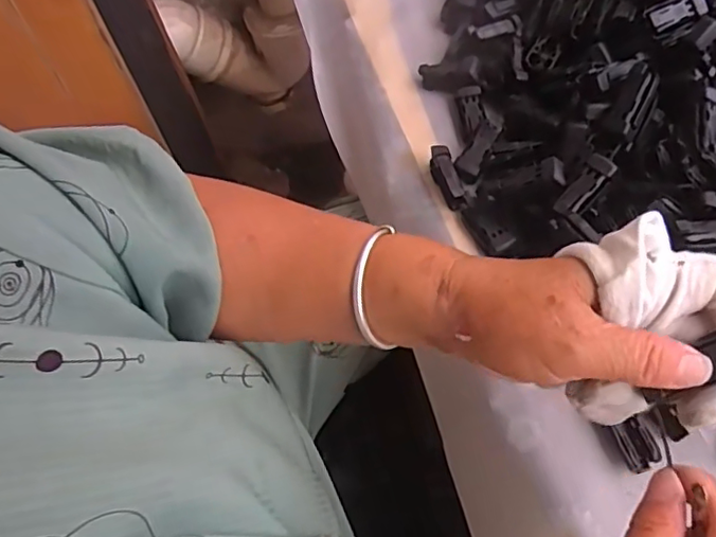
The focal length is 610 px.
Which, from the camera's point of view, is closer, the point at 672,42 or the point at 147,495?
the point at 147,495

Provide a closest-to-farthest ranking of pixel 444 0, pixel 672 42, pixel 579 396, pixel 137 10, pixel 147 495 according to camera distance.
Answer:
pixel 147 495 < pixel 579 396 < pixel 672 42 < pixel 444 0 < pixel 137 10

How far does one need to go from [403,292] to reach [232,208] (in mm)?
109

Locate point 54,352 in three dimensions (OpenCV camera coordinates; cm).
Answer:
(-10.5, 3.0, 21.8)

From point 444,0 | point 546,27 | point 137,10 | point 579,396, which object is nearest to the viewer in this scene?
point 579,396

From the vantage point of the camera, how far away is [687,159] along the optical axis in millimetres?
373

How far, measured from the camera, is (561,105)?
422 millimetres

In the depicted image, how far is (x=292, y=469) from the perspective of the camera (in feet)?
1.068

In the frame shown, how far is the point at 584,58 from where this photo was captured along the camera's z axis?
0.437m

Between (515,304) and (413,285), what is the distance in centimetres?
5.1

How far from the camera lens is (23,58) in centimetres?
65.6

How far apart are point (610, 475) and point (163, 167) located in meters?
0.297

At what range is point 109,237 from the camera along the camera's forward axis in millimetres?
280

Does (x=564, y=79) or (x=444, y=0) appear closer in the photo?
(x=564, y=79)

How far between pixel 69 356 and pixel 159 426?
0.047 metres

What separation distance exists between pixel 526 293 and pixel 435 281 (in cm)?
4.4

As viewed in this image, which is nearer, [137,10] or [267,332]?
[267,332]

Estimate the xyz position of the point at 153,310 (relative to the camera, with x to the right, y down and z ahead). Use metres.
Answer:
(-0.098, 0.021, 0.299)

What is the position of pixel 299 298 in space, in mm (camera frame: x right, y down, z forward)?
(-29, 16, 311)

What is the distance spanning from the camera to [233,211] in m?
0.326

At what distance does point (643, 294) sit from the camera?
234mm

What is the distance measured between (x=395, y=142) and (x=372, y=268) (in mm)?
212

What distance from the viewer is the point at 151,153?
31.9 centimetres
